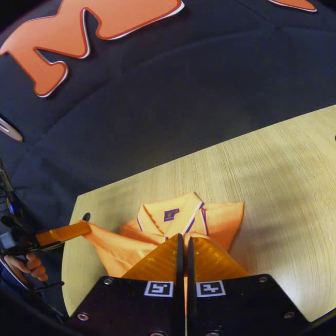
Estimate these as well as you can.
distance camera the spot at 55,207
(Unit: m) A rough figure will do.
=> The depth is 0.69 m.
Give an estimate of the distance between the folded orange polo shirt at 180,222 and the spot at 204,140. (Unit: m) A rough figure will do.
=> The distance is about 0.23 m.
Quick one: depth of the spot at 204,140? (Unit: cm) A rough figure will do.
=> Around 41 cm.
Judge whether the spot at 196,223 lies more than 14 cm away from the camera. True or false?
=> true
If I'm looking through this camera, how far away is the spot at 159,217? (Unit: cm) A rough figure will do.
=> I'd say 36 cm.
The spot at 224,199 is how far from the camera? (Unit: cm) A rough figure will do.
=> Looks like 31 cm.
